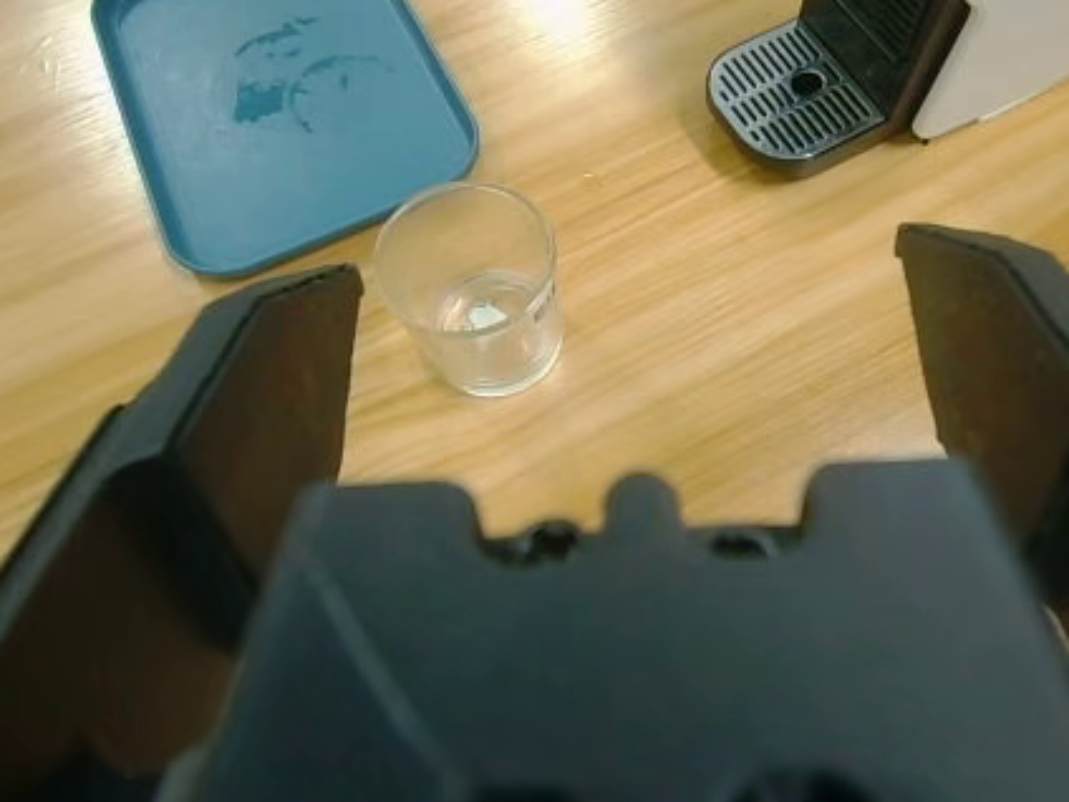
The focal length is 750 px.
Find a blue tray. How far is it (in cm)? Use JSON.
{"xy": [288, 99], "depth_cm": 43.0}
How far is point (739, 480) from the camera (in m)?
0.345
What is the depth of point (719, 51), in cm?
45.0
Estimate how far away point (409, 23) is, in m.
0.449
